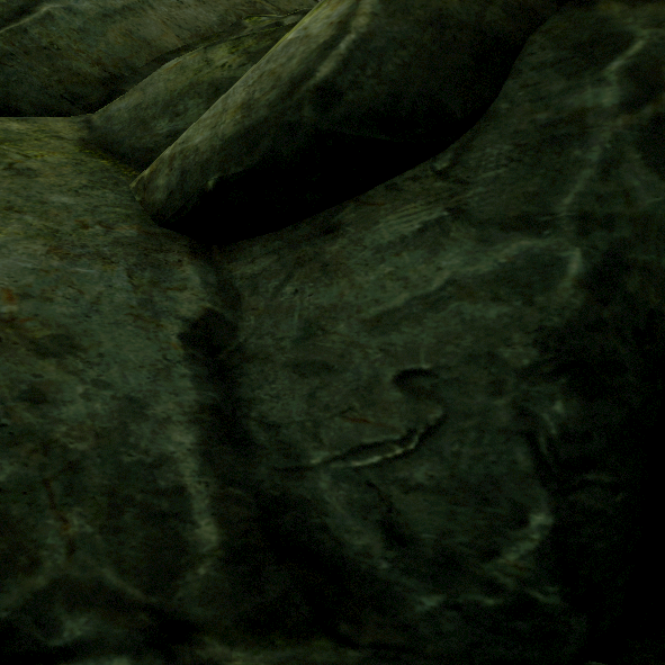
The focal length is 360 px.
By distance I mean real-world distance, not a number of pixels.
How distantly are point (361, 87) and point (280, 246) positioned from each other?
0.39m

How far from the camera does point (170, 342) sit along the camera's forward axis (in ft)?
2.75

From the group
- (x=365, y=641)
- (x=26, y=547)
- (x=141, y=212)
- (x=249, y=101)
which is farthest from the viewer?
(x=141, y=212)

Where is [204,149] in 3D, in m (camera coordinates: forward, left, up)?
(0.91, 0.32, 0.46)

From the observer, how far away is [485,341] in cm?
67

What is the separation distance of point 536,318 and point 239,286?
0.67m

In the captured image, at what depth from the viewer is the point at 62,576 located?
0.64 meters

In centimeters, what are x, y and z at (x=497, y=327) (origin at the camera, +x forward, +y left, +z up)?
(67, -31, 1)

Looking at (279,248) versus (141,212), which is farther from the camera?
(141,212)

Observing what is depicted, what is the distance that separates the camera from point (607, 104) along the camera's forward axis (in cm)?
67

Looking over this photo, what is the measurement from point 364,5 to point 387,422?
886 mm

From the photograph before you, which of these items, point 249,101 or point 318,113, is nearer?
point 318,113

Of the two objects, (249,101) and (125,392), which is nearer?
(125,392)

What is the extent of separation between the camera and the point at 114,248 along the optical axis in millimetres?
923

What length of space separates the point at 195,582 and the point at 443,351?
622 millimetres

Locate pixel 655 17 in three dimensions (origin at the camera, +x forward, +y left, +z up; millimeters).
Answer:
(684, -619, 604)

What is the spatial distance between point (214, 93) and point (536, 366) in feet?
3.98

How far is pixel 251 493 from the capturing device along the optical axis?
2.45 ft

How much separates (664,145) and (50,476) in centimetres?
131

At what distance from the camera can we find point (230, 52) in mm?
1175

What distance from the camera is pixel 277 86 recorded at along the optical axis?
82 centimetres

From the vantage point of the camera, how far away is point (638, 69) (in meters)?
0.67

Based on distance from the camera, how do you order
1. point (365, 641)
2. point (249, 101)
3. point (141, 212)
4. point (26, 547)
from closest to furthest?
point (365, 641)
point (26, 547)
point (249, 101)
point (141, 212)
